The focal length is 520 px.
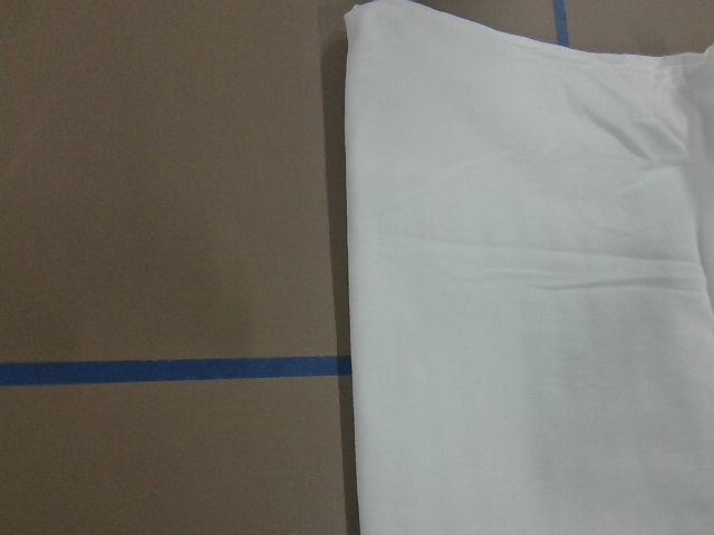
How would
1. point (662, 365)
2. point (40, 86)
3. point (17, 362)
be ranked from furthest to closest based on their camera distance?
point (662, 365) → point (40, 86) → point (17, 362)

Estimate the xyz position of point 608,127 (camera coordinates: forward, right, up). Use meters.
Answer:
(0.349, 0.169, 0.096)

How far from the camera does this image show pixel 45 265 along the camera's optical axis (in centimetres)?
23.8

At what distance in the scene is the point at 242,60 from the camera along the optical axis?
286 millimetres

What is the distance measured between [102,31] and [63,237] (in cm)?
11.0

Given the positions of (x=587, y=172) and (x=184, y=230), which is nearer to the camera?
(x=184, y=230)

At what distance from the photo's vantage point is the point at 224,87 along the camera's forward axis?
0.28 m

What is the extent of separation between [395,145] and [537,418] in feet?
0.58

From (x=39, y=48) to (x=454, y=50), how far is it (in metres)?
0.23

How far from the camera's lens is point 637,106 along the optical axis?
360 millimetres

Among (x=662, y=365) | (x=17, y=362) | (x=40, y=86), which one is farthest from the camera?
(x=662, y=365)

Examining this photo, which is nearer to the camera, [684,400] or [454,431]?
[454,431]

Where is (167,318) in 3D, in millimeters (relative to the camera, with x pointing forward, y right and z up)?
(249, -91, -23)

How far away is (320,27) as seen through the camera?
1.002 ft

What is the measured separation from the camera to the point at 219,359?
25.2 centimetres

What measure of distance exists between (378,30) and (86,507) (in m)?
0.28

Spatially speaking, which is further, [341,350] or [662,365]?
[662,365]

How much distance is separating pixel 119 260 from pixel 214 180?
0.06 meters

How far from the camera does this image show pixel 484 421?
0.938 ft

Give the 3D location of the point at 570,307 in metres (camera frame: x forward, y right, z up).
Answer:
(0.318, 0.130, -0.022)

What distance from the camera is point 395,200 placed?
11.49 inches

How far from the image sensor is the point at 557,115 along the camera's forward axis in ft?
1.11

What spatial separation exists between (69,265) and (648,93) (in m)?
0.38
